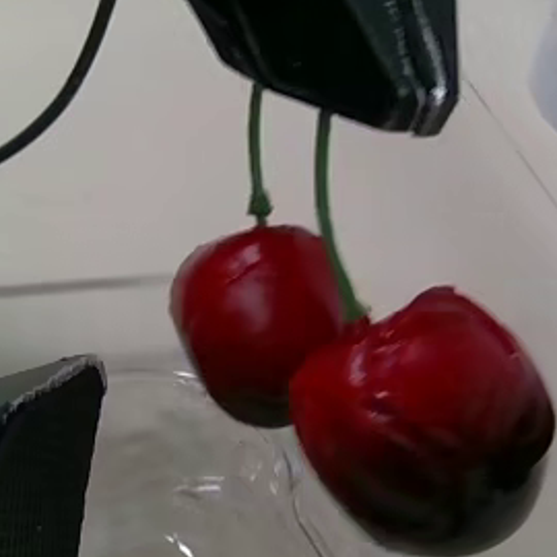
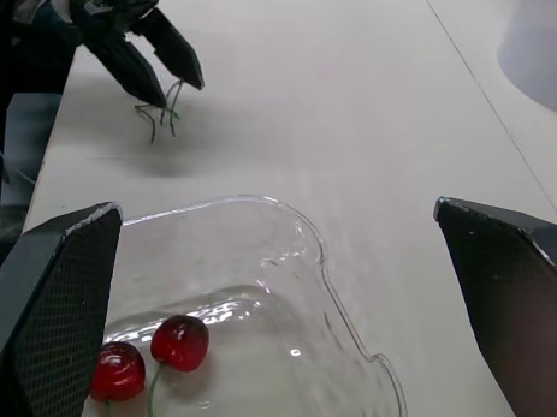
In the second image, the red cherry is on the left.
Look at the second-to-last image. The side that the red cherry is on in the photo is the right.
